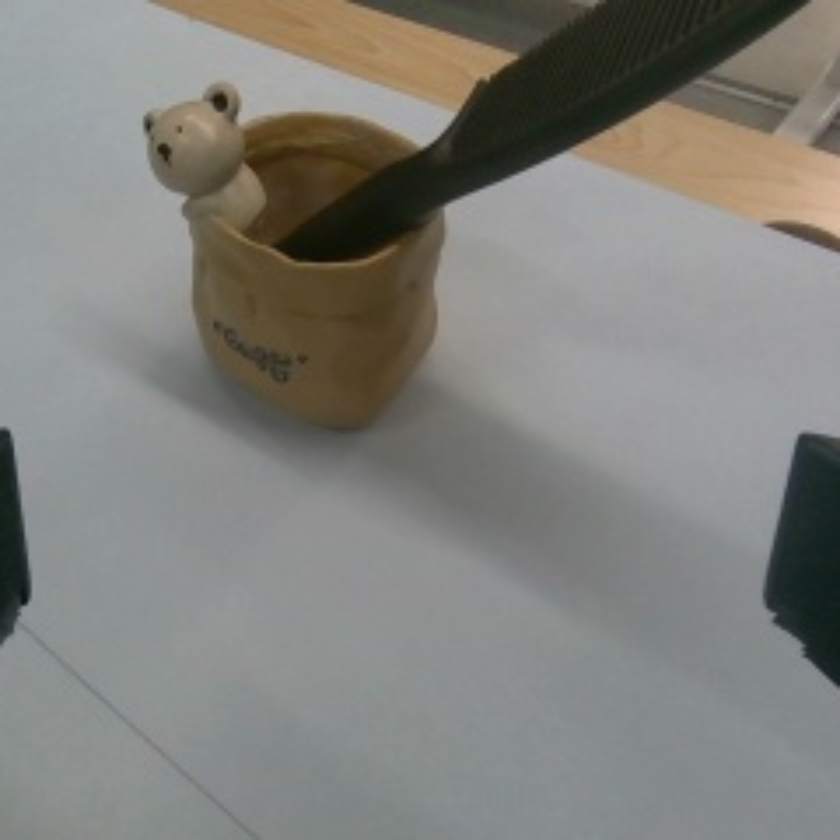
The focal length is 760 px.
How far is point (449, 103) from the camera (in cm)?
41.6
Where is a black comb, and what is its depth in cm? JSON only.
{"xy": [642, 43], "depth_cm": 14.2}
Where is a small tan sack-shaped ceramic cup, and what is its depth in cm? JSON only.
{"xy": [316, 327], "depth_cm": 22.1}
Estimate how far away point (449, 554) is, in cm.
23.6
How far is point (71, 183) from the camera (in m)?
0.36
